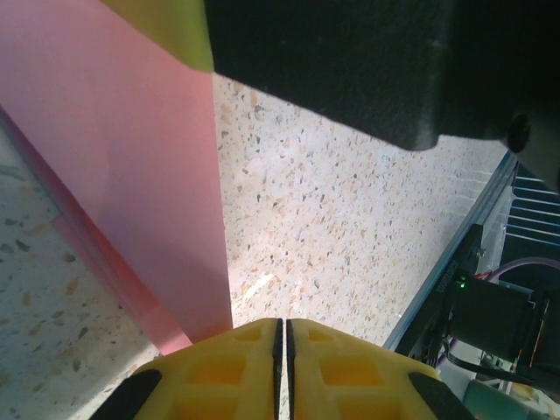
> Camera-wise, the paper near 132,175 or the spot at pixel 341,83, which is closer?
the spot at pixel 341,83
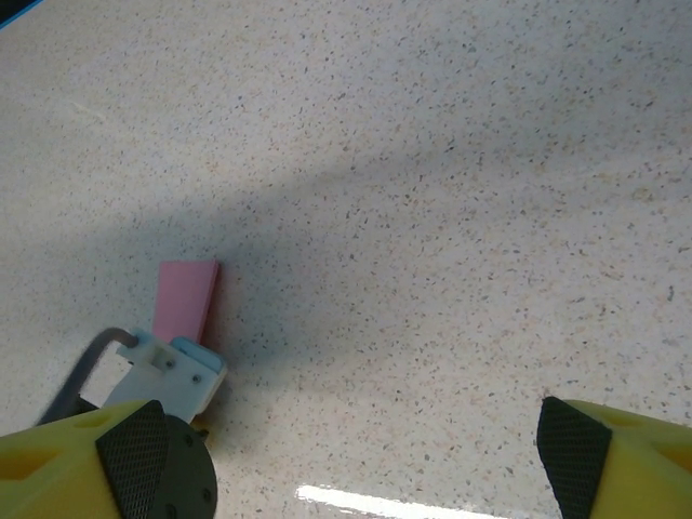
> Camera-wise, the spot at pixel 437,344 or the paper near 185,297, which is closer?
the spot at pixel 437,344
